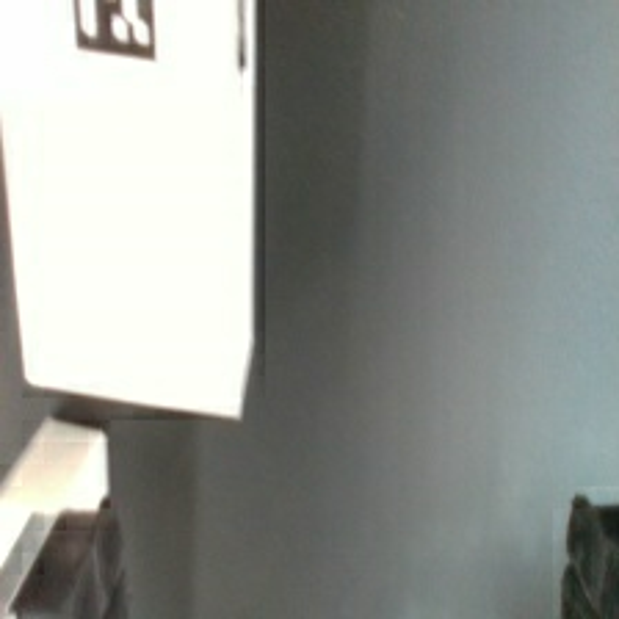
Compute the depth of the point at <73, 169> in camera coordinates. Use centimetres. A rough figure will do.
Close to 11 cm.
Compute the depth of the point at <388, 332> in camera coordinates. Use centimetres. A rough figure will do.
Close to 15 cm.
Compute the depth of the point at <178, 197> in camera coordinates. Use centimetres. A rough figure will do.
Close to 11 cm.
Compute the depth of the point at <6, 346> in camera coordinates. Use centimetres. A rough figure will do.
Close to 15 cm.
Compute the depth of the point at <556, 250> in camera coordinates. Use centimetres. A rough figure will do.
Close to 14 cm.
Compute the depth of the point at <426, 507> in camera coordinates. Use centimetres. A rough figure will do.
Close to 16 cm.
